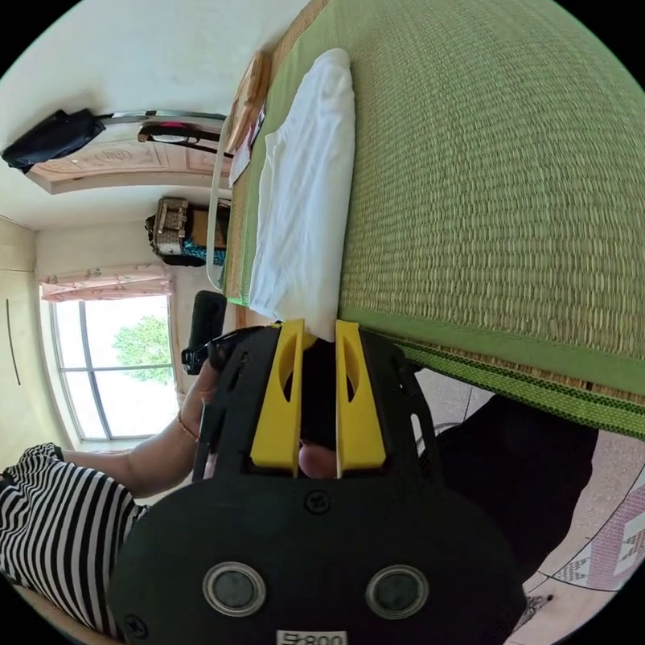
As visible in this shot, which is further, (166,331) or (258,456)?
(166,331)

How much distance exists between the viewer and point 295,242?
0.267 m

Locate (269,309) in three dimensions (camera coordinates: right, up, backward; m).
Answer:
(-0.078, 0.020, -0.331)

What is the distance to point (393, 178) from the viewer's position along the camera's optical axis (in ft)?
0.498

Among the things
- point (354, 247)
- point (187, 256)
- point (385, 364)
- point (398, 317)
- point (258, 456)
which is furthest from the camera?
point (187, 256)

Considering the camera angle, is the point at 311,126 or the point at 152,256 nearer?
the point at 311,126

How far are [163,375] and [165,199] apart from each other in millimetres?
2111

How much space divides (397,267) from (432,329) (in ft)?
0.165

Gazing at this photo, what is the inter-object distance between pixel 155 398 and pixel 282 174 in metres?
3.316

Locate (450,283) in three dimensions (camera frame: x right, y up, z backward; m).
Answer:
(0.071, 0.022, -0.114)

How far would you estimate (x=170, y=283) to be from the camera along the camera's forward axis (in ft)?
7.199

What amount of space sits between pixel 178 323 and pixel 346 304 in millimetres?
2763

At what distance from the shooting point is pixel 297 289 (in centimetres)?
25.1

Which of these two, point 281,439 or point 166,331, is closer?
point 281,439

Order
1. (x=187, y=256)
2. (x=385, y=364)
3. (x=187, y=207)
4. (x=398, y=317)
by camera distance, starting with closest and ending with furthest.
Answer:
(x=385, y=364)
(x=398, y=317)
(x=187, y=207)
(x=187, y=256)

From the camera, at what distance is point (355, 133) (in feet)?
0.627

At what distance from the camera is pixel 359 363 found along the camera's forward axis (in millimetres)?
90

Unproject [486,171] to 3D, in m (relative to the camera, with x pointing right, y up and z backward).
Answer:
(0.089, 0.083, -0.088)

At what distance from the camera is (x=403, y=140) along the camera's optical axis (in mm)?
139

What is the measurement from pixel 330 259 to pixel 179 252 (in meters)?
2.264

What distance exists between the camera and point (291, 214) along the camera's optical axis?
0.283m

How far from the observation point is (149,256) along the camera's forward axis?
80.78 inches

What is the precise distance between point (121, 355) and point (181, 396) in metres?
0.956
